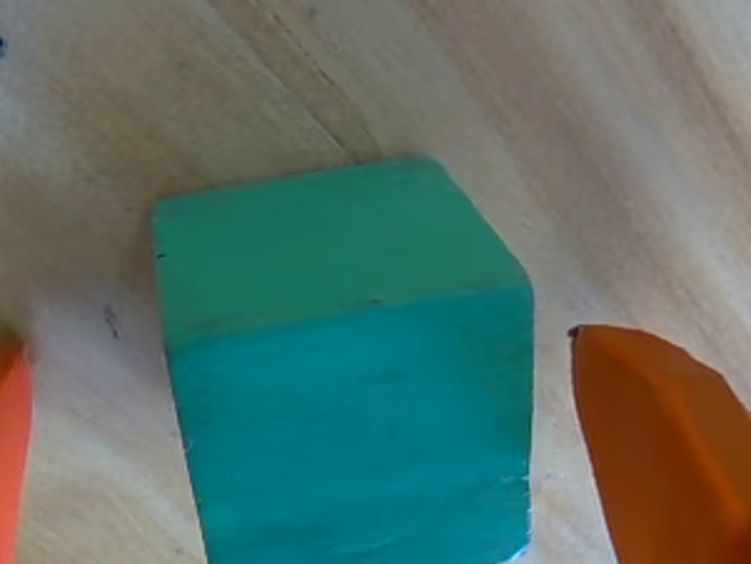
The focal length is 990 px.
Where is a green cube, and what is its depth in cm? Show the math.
Pixel: (345, 375)
Endpoints: (177, 409), (533, 347)
Span in pixels = √((533 - 177)² + (409 - 347)²) = 361 px
True span ≈ 4.0 cm
Depth = focal length × true span / span in pixels = 990 × 4.0 / 361 = 11.0 cm
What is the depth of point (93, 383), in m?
0.152
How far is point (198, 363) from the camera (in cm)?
10.5
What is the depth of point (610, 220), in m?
0.148
